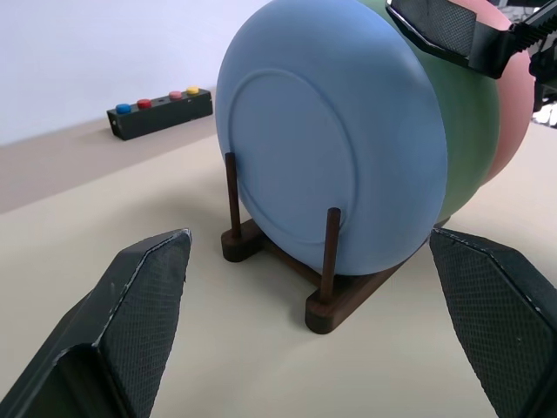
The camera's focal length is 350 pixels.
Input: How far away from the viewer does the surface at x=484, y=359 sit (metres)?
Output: Around 0.075 m.
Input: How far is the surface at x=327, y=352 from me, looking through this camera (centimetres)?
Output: Around 22.2 cm.
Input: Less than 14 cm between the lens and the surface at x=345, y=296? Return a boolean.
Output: False
